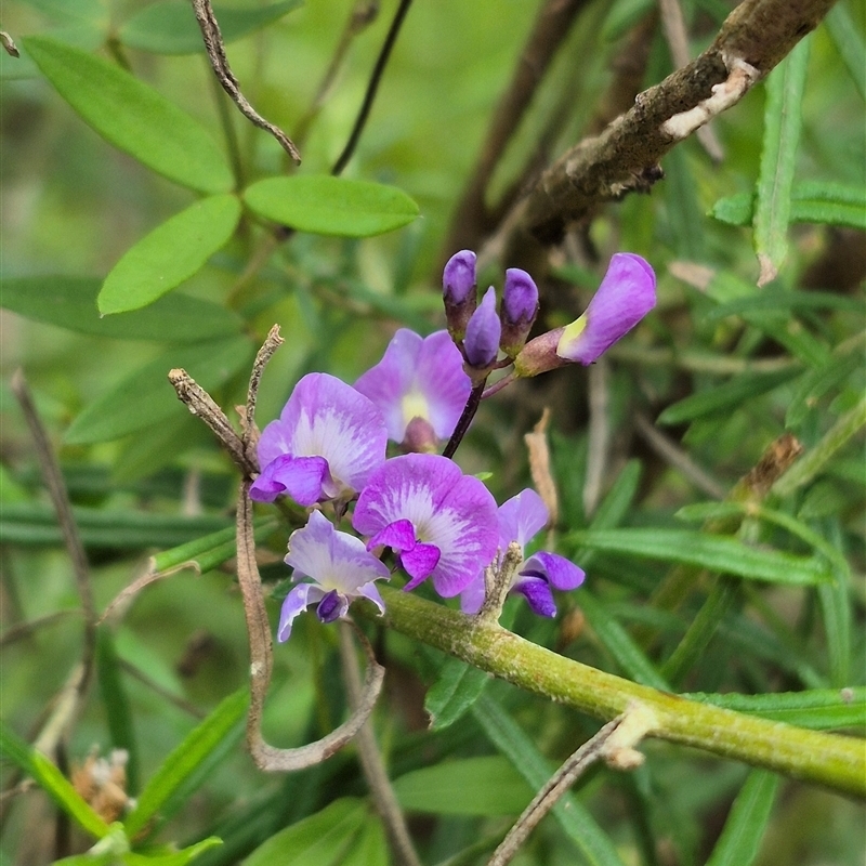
Q1. For this photo, is the thin dry twig at (66, 525) or the curved dry stick at (265, 665) closer to the camera?
A1. the curved dry stick

Q2. How far from the camera would you say the narrow lance-shaped leaf at (778, 160) is?
A2. approx. 10.6cm

Q3. Give me the range from the camera to the purple flower at (430, 520).
A3. approx. 9.2cm

Q4. how far the curved dry stick at (265, 665) from the slender grass-like leaf at (707, 553)
A4. approx. 3.8cm

Q5. Tell me the distance between the camera and the slender grass-like leaf at (707, 553).
A5. approx. 10.9cm

Q6. What is the depth value of the point at (450, 393)?
A6. approx. 10.3cm

Q7. If you stretched a string from the purple flower at (430, 520) straight to the narrow lance-shaped leaf at (778, 160), how long would it be?
A7. approx. 4.1cm

